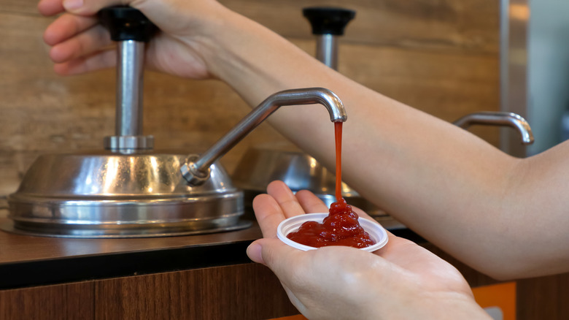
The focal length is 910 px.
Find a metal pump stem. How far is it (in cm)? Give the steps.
Pixel: (129, 88)
Opposite edges: (128, 135), (130, 40)
Apparent size = sqrt((130 - 128)^2 + (135 - 40)^2) = 95 px
Real size ≈ 7.3 cm
Depth = focal length * real size / apparent size = 910 * 7.3 / 95 = 69.9 cm
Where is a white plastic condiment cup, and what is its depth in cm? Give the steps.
Pixel: (319, 218)
Opposite edges: (278, 228), (386, 234)
Apparent size = sqrt((386 - 278)^2 + (234 - 228)^2) = 108 px
Real size ≈ 7.1 cm
Depth = focal length * real size / apparent size = 910 * 7.1 / 108 = 59.8 cm
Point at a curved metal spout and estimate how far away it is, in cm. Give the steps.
Pixel: (253, 120)
Opposite edges: (180, 169), (329, 90)
Apparent size = sqrt((329 - 180)^2 + (169 - 90)^2) = 169 px
Real size ≈ 11.3 cm
Depth = focal length * real size / apparent size = 910 * 11.3 / 169 = 60.8 cm
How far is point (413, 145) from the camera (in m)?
0.671
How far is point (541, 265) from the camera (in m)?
0.650
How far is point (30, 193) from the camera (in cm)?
66.0
